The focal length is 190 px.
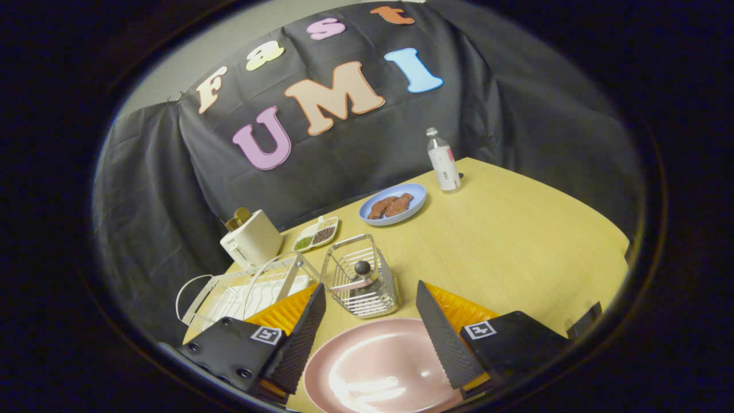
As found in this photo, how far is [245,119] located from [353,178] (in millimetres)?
692

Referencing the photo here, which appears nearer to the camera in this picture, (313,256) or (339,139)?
(313,256)

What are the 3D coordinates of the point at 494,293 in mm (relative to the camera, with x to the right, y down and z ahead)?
(170, 127, 195)

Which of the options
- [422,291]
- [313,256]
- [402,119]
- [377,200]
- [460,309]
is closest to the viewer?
[460,309]

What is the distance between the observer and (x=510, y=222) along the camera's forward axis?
28.5cm

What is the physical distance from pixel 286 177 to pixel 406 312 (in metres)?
0.846

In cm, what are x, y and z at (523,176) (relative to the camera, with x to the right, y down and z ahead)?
(42.2, -11.8, 37.8)

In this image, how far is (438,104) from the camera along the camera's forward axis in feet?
2.087

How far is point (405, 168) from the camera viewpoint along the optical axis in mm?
792

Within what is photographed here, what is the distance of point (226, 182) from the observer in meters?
0.821

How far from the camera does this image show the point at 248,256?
477mm

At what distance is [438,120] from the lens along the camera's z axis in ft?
2.199

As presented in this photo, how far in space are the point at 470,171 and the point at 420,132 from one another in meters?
0.314

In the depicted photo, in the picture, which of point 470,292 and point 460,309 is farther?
point 470,292

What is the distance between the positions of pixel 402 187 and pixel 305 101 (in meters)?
0.632

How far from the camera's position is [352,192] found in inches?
34.69

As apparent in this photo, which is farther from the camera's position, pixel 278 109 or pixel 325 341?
pixel 278 109

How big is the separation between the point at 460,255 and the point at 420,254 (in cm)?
7.9

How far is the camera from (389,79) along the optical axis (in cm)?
61.4

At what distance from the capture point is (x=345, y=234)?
54.5cm

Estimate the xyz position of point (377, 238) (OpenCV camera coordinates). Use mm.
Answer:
(17, 69, 450)

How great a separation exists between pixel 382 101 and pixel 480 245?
74.6 cm

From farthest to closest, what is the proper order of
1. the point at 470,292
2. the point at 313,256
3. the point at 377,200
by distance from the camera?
1. the point at 377,200
2. the point at 313,256
3. the point at 470,292
